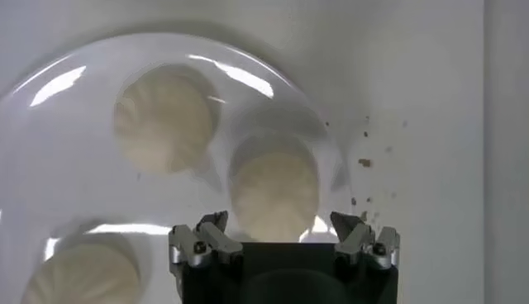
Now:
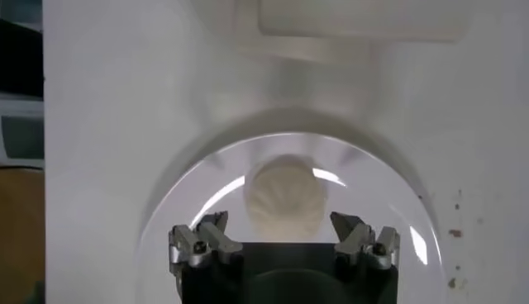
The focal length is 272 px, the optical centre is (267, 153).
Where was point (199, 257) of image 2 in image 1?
on the gripper
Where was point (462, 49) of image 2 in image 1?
out of view
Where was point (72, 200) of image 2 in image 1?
out of view
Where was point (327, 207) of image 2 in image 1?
[223, 133]
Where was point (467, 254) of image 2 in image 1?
[377, 185]
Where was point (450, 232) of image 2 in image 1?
[359, 161]
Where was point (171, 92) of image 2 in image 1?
out of view
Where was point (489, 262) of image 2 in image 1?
[399, 192]
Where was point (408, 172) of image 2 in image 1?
[313, 97]
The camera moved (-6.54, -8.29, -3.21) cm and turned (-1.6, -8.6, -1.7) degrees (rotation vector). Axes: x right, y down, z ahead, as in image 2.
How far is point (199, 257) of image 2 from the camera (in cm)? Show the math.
In image 1: it moves with the camera, so can't triangulate
Depth ≈ 14.1 cm
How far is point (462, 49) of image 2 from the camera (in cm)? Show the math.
In image 1: out of view, so can't triangulate
Depth ≈ 28.9 cm
